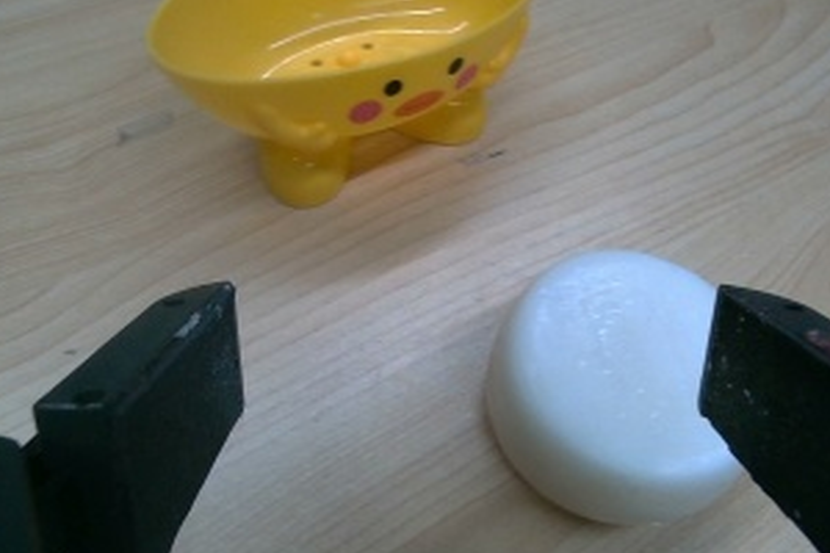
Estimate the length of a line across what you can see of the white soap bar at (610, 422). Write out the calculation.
Real size ≈ 6.6 cm
Edges: (584, 253), (626, 526)
Apparent size = √((626 - 584)² + (526 - 253)²) = 276 px
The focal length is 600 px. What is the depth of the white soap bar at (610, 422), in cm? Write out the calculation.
Depth = focal length × real size / apparent size = 600 × 6.6 / 276 = 14.3 cm
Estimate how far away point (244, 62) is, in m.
0.197
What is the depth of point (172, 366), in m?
0.074
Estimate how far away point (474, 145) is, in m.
0.226
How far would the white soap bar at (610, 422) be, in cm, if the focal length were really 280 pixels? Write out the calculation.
Depth = focal length × real size / apparent size = 280 × 6.6 / 276 = 6.7 cm
